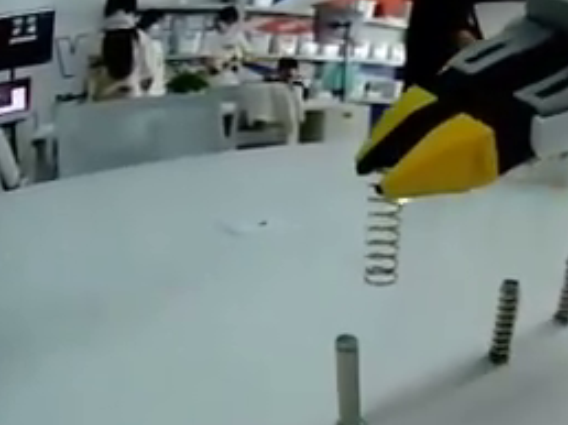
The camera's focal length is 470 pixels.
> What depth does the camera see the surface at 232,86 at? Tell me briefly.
110.6 inches.
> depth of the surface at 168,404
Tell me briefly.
Roughly 10.3 inches from the viewpoint.
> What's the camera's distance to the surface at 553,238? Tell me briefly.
About 20.1 inches from the camera.
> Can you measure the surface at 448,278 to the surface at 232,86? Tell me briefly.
That's roughly 101.8 inches.
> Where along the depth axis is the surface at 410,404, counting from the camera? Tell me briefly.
The surface at 410,404 sits about 9.7 inches away.
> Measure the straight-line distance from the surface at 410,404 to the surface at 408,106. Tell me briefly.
Close to 6.5 inches.
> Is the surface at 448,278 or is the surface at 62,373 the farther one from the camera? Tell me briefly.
The surface at 448,278, I'd say.
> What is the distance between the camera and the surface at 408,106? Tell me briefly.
Roughly 7.9 inches from the viewpoint.
